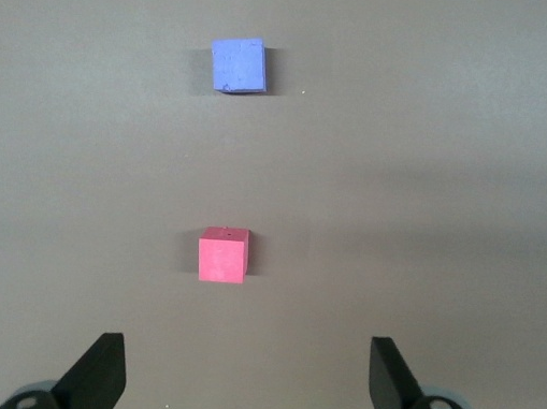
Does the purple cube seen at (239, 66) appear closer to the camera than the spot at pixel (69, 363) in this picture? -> Yep
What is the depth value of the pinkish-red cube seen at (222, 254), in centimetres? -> 55.2 centimetres
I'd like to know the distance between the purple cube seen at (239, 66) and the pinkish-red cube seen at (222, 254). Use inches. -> 9.5 inches
